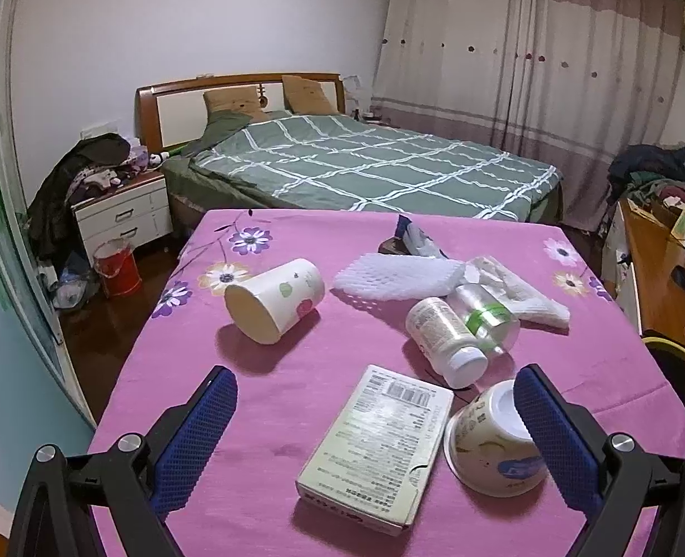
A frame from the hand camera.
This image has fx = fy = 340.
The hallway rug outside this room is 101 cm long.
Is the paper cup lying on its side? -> Yes, the paper cup is lying on its side.
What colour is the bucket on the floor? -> Red.
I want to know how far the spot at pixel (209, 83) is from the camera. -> 2062 millimetres
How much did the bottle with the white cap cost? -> I can't tell its price.
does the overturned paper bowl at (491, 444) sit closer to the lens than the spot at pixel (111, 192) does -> yes
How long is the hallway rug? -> The hallway rug is 101 cm long.
